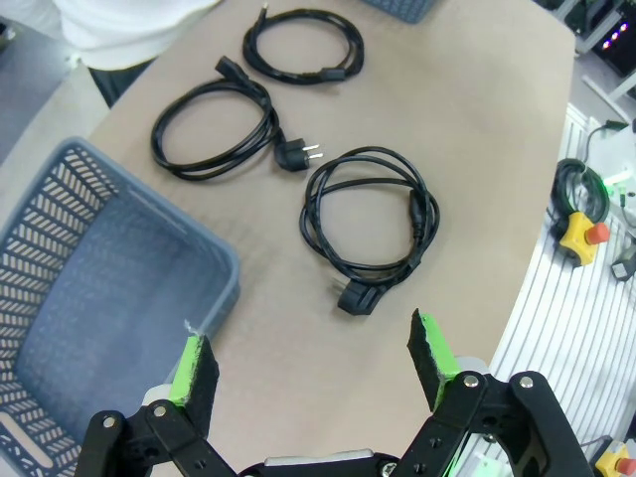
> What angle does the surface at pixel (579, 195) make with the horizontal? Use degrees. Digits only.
14
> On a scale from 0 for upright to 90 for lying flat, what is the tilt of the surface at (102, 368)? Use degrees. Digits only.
89
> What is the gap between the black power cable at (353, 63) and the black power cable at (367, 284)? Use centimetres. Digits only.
9.1
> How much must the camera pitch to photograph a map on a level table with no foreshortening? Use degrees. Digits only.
15
